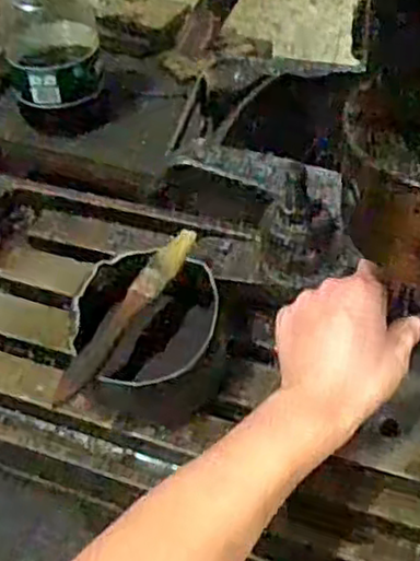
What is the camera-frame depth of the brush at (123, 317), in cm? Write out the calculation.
Edge pixels: (191, 230), (54, 406)
True size across the line of sight ≈ 14.6 cm
Size in the image = sqrt((191 - 54)^2 + (406 - 230)^2) = 223 px
Focal length ≈ 770 px
Distance = focal length * true size / size in the image = 770 * 14.6 / 223 = 50.4 cm
